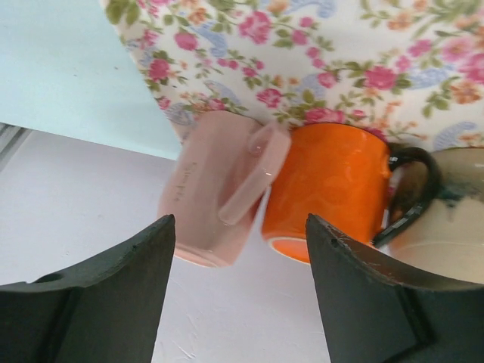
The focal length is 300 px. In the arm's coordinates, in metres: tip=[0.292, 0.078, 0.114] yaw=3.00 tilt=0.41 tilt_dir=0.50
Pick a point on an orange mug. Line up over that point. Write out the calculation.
Orange mug: pixel (335, 174)
Where the gripper would land: (290, 81)
Error right in the image ≈ 0.045 m
Error up in the image ≈ -0.032 m
Image right, in the arm's axes = (cos(yaw), sin(yaw)) = (cos(3.00), sin(3.00)) = (-0.990, 0.141)
Image up, in the arm's axes = (-sin(yaw), cos(yaw)) = (-0.141, -0.990)
Move = error right × image right + error up × image up = 0.045 × (-0.990, 0.141) + (-0.032) × (-0.141, -0.990) = (-0.040, 0.038) m
New position = tip + move = (0.292, 0.078) + (-0.040, 0.038) = (0.252, 0.116) m
Length of the move = √((-0.040)² + 0.038²) = 0.055 m
Already lined up (within 0.02 m)? 0.055 ≥ 0.02, so no
